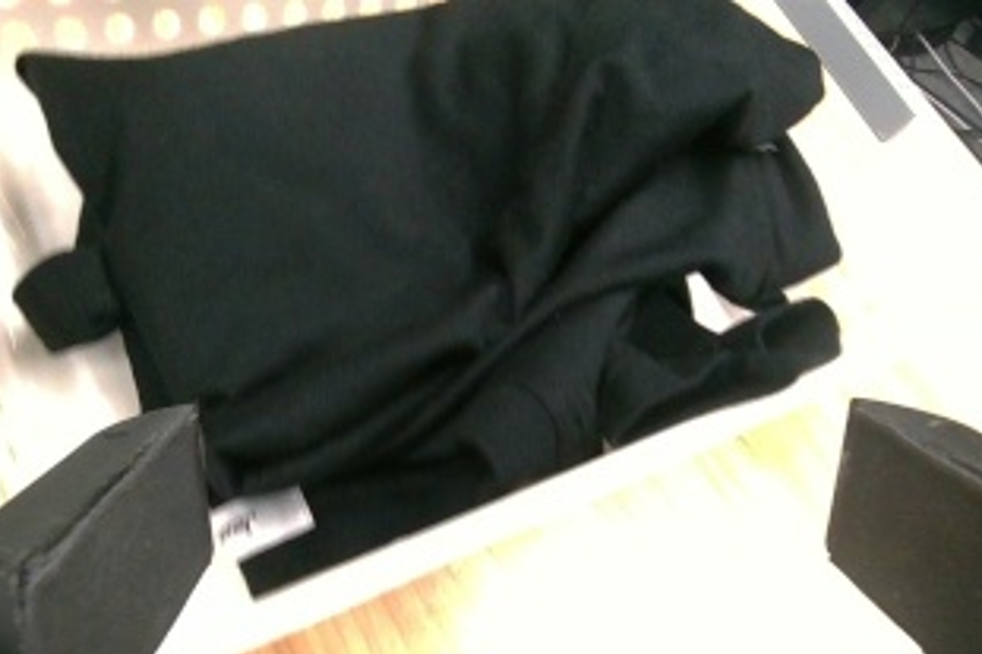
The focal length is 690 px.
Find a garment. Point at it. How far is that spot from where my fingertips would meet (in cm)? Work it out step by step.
Where the fingertips would meet: pixel (507, 418), depth ≈ 11.2 cm
Garment: pixel (418, 238), depth ≈ 20.2 cm
Forward = object depth - fingertip depth = 20.2 - 11.2 = 9.0 cm
Right of the fingertips ≈ -1.9 cm
Down from the fingertips ≈ -4.8 cm
Straight-line distance = √(forward² + right² + down²) = √(9.0² + (-1.9)² + (-4.8)²) = 10.4 cm
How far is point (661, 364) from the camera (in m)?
0.160
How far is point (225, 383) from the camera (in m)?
0.171
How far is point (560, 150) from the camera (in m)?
0.171
